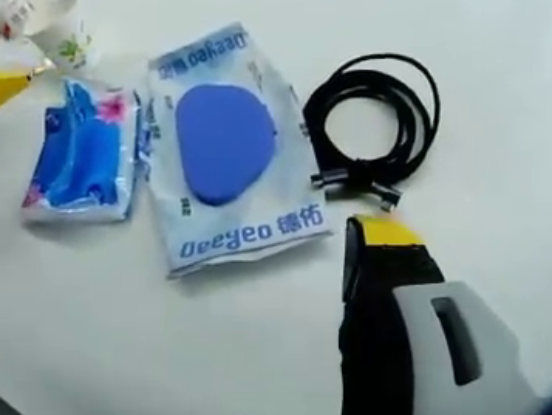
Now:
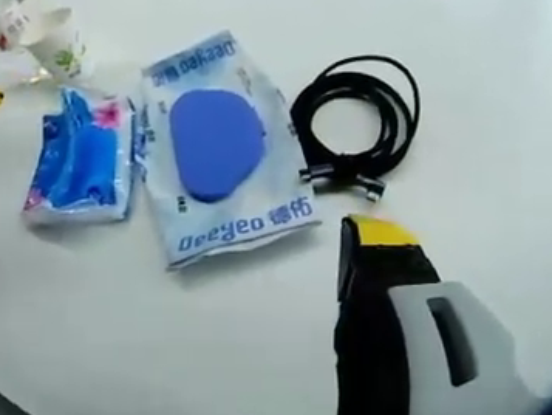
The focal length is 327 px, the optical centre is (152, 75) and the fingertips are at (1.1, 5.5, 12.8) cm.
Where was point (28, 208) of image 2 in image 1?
[27, 204]
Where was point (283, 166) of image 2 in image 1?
[294, 169]
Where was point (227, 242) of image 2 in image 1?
[232, 250]
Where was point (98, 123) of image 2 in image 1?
[101, 117]
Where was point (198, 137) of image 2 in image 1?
[206, 134]
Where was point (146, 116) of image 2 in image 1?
[151, 111]
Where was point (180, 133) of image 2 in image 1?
[186, 130]
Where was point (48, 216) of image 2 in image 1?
[46, 214]
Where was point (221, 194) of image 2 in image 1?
[228, 197]
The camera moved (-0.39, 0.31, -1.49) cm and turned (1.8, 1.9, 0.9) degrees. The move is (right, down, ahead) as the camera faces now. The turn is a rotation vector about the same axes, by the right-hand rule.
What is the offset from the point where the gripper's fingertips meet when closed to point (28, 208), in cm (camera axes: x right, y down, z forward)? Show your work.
Match in image 1: (27, 204)
Lens distortion: significant, but it mostly cancels in the depth
Corrected for the turn = (27, 204) rotated by (-1.8, -1.9, -0.9) degrees = (15, 220)
Shift in x = 15 − 28 = -13 px
Pixels from centre = 15 − 152 = -137 px
Depth = (focal length × move right − pixels from centre × move ahead) / shift = (327 × (-0.39) − (-137) × (-1.49)) / (-13) = (-127.53 − 204.13) / (-13) = -331.66 / (-13) = 25.5 cm
Right of the camera ≈ -10.9 cm
Down from the camera ≈ 11.7 cm
From the fingertips = (right, down, depth) − fingertips = (-10.9, 11.7, 25.5) − (1.1, 5.5, 12.8) = (-12.0, 6.2, 12.7) cm
Would closing now pinch that exact spot? no
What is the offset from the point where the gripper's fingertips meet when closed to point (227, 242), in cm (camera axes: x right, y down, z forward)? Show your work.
Match in image 1: (232, 250)
Lens distortion: too large to triangulate
Estimated depth ≈ 17.8 cm
Right of the camera ≈ 4.6 cm
Down from the camera ≈ 10.2 cm
From the fingertips = (right, down, depth) − fingertips = (4.6, 10.2, 17.8) − (1.1, 5.5, 12.8) = (3.5, 4.7, 5.0) cm
Would closing now pinch that exact spot? no
